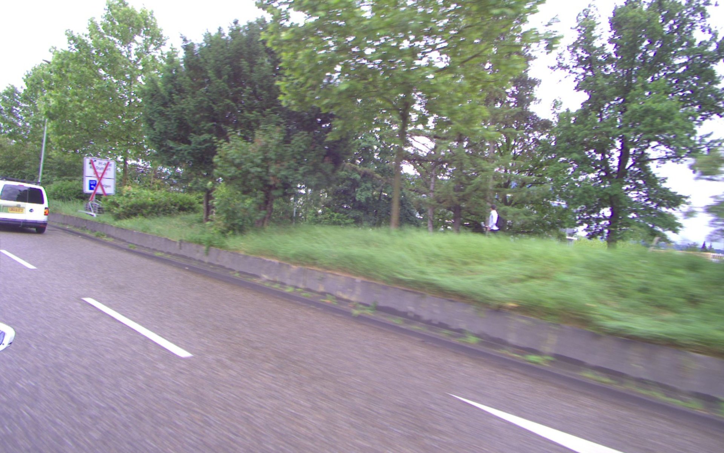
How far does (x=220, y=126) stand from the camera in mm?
12393

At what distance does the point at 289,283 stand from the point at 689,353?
701cm

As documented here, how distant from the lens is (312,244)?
912 cm

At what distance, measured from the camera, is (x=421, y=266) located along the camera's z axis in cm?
704

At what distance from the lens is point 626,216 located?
2477 centimetres

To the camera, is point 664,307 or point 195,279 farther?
point 195,279

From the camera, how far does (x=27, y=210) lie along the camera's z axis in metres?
13.4

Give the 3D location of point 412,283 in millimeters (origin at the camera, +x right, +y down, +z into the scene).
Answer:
(895, 814, 6779)

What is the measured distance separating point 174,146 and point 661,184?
106 feet

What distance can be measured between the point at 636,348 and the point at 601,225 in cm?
2911

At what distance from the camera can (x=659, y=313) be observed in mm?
5103

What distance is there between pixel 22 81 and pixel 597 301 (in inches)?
1338

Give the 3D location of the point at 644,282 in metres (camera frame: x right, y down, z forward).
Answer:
(4.08, 0.65, 5.41)

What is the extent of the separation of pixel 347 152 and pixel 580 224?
2211 cm

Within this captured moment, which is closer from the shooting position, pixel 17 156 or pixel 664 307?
pixel 664 307

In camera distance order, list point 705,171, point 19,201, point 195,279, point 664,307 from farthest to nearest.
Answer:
point 19,201, point 195,279, point 705,171, point 664,307

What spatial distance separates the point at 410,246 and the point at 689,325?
15.7 feet

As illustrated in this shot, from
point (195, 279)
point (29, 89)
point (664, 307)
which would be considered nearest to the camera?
point (664, 307)

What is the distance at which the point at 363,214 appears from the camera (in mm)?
30371

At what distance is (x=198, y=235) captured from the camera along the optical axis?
1123cm

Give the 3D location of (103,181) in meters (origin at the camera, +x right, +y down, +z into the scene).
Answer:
(-12.60, -2.59, 18.06)

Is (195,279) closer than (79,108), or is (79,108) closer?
(195,279)

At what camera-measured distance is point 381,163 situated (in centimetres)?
3118
